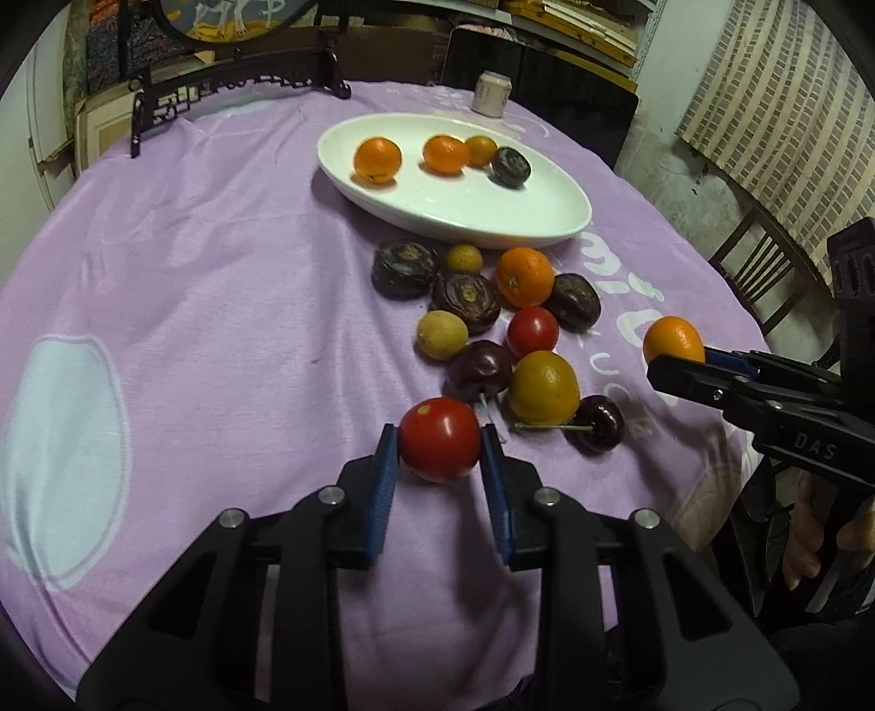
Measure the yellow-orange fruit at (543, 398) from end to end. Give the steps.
Physical size ≈ 3.7 cm
Endpoints: (534, 351), (550, 427)
Size in pixels = √((550 − 534)² + (427 − 351)²) = 78 px
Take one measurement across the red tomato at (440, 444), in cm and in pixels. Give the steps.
Physical size ≈ 3.0 cm
Endpoints: (434, 397), (445, 481)
Size in pixels = √((445 − 434)² + (481 − 397)²) = 85 px
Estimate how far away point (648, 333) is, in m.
0.150
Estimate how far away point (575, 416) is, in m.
0.159
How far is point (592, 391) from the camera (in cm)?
18.8
